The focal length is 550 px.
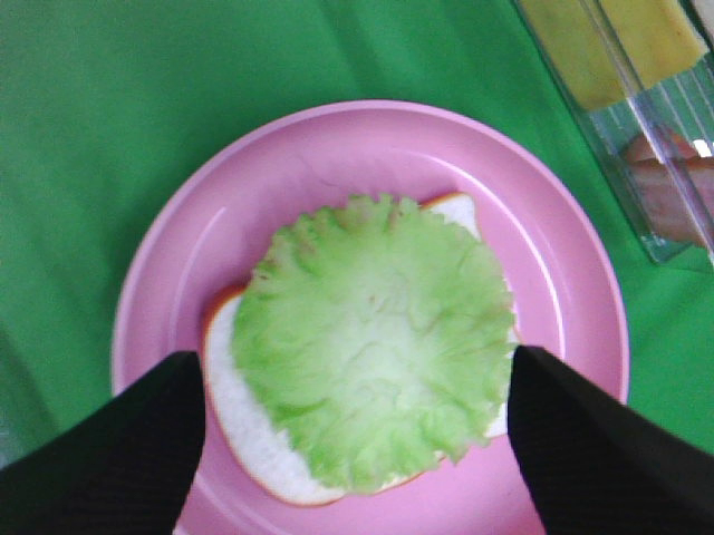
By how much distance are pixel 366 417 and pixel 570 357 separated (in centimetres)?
10.3

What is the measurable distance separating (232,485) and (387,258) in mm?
110

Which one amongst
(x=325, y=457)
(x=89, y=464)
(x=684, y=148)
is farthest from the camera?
(x=684, y=148)

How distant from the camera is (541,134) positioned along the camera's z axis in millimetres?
273

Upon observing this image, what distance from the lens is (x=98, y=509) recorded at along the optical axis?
0.240 feet

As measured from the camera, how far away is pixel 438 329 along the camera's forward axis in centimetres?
22.5

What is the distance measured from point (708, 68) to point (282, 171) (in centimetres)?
24.0

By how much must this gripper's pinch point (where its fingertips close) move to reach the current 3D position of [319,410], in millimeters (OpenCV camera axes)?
(-14, 33, 92)

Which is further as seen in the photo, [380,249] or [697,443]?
[697,443]

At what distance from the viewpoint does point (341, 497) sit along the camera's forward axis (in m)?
0.221

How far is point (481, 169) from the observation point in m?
0.241

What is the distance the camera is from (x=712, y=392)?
0.288 metres

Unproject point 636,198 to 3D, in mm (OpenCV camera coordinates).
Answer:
(139, -22, 273)

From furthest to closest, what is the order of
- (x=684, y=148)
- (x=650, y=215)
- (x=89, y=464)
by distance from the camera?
(x=650, y=215)
(x=684, y=148)
(x=89, y=464)

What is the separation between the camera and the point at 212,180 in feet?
0.677

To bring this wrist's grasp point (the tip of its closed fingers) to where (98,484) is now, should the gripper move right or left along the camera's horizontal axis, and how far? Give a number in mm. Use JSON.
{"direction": "left", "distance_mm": 34}

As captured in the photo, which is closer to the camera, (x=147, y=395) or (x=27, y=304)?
(x=147, y=395)

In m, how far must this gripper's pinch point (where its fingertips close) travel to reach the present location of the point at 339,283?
0.099

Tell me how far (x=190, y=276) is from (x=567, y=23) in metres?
0.198

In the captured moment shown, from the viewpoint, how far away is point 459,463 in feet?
0.821

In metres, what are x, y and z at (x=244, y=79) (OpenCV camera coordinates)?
(-0.048, -0.071, 0.239)

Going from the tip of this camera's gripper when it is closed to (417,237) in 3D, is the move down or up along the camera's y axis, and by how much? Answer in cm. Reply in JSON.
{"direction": "up", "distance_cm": 3.4}

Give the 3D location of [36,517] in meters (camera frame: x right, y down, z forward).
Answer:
(-0.036, 0.031, 0.062)

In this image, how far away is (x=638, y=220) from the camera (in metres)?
0.278

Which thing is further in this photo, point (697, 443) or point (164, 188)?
point (697, 443)

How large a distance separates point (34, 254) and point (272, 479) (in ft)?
0.422

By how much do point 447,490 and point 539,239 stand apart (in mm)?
121
